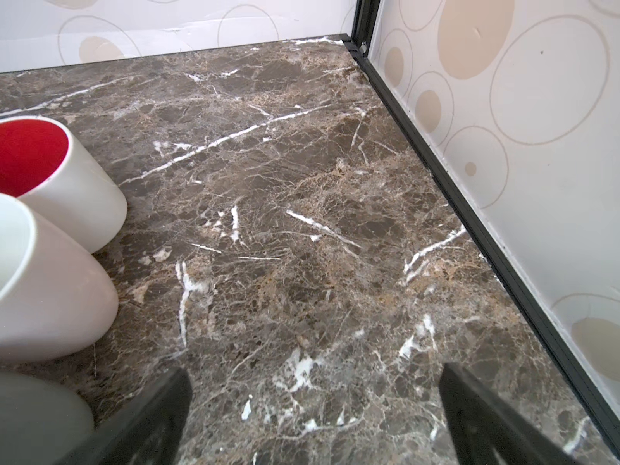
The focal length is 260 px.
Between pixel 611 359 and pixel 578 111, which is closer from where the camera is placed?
pixel 578 111

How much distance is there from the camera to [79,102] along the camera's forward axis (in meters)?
0.332

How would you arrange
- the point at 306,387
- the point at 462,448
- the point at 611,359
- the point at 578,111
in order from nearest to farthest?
the point at 462,448 < the point at 306,387 < the point at 578,111 < the point at 611,359

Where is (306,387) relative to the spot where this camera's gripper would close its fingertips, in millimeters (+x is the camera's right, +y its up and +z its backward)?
(-3, -63, -108)

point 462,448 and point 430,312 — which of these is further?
point 430,312

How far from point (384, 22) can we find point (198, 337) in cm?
52.1

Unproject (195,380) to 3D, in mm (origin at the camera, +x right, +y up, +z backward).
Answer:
(-87, -105, -201)

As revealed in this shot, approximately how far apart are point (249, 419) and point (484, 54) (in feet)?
1.349

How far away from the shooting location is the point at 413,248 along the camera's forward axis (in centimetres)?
26.2

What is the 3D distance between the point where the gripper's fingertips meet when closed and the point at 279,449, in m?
0.131

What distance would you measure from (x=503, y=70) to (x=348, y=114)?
17.4 cm

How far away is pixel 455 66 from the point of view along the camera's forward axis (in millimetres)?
330

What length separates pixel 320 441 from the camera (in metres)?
0.188

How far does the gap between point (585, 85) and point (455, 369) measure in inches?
10.90

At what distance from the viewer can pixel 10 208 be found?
0.147m

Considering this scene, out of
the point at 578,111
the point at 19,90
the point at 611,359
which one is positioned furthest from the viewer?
the point at 19,90

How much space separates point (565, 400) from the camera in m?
0.206

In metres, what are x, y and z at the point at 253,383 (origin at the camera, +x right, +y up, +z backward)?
(-0.043, -0.109, -0.202)

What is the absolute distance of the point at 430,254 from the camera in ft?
0.850

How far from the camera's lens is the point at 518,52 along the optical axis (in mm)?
256

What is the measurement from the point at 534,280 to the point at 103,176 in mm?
455

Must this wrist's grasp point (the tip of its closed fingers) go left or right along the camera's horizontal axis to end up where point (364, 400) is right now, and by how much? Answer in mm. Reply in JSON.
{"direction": "right", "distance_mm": 41}

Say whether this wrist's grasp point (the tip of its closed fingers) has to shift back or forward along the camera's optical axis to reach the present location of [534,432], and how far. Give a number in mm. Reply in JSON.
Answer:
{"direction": "back", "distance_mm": 34}

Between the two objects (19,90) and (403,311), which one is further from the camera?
(19,90)

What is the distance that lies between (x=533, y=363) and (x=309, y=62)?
43.9cm

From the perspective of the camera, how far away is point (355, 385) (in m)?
0.205

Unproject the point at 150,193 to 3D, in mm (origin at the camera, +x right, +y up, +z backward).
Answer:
(-167, 38, -276)
